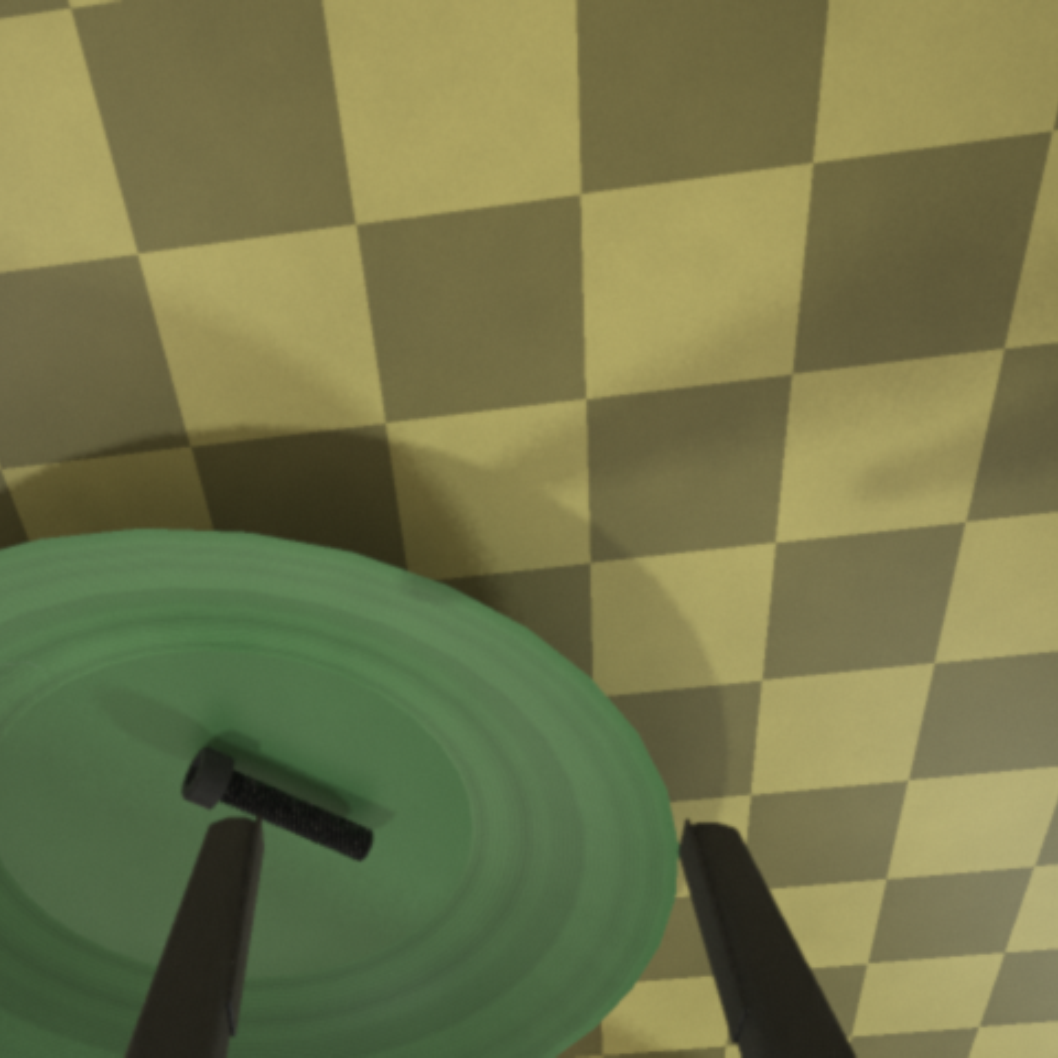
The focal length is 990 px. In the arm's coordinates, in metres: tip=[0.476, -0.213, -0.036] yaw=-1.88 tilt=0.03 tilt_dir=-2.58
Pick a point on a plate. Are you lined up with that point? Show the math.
Plate: at (65, 840)
Spot straight below the gripper: (452, 628)
Offset right in the picture ≈ -0.090 m
Offset up in the picture ≈ -0.078 m
Picture right, in the arm's axes = (cos(yaw), sin(yaw)) = (cos(-1.88), sin(-1.88)) = (-0.304, -0.953)
Picture up, in the arm's axes = (-sin(yaw), cos(yaw)) = (0.953, -0.304)
Move = offset right × picture right + offset up × picture up = -0.090 × (-0.304, -0.953) + (-0.078) × (0.953, -0.304) = (-0.047, 0.109) m
Target = tip + move = (0.476, -0.213) + (-0.047, 0.109) = (0.429, -0.104) m
Distance to move = √((-0.047)² + 0.109²) = 0.119 m
Lined up (within 0.02 m)? 0.119 ≥ 0.02, so no
